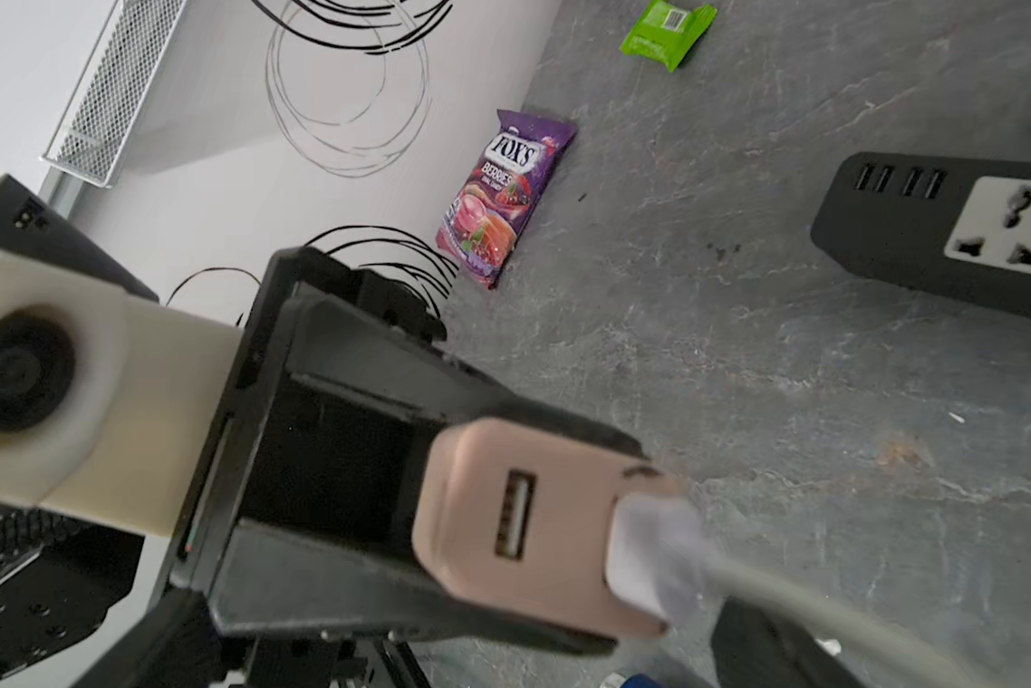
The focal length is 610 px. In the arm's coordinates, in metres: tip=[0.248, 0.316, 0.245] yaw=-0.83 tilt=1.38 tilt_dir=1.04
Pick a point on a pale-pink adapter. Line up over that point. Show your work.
Pale-pink adapter: at (519, 526)
Spot straight below the gripper: (471, 614)
Offset right in the image ≈ 0.012 m
Offset up in the image ≈ 0.010 m
Image right, in the arm's axes = (cos(yaw), sin(yaw)) = (cos(-0.83), sin(-0.83)) = (0.675, -0.738)
Image up, in the arm's axes = (-sin(yaw), cos(yaw)) = (0.738, 0.675)
Move = offset right · image right + offset up · image up = 0.012 · (0.675, -0.738) + 0.010 · (0.738, 0.675) = (0.015, -0.002) m
Target = tip + move = (0.248, 0.316) + (0.015, -0.002) = (0.263, 0.314) m
Distance to move = √(0.015² + (-0.002)²) = 0.015 m
Already lined up (within 0.02 m)? 0.015 < 0.02, so yes
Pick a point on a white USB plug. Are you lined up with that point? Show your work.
White USB plug: at (650, 560)
Spot straight below the gripper: (471, 614)
Offset right in the image ≈ 0.020 m
Offset up in the image ≈ 0.006 m
Image right, in the arm's axes = (cos(yaw), sin(yaw)) = (cos(-0.83), sin(-0.83)) = (0.675, -0.738)
Image up, in the arm's axes = (-sin(yaw), cos(yaw)) = (0.738, 0.675)
Move = offset right · image right + offset up · image up = 0.020 · (0.675, -0.738) + 0.006 · (0.738, 0.675) = (0.018, -0.011) m
Target = tip + move = (0.248, 0.316) + (0.018, -0.011) = (0.266, 0.305) m
Distance to move = √(0.018² + (-0.011)²) = 0.021 m
Lined up (within 0.02 m)? 0.021 ≥ 0.02, so no
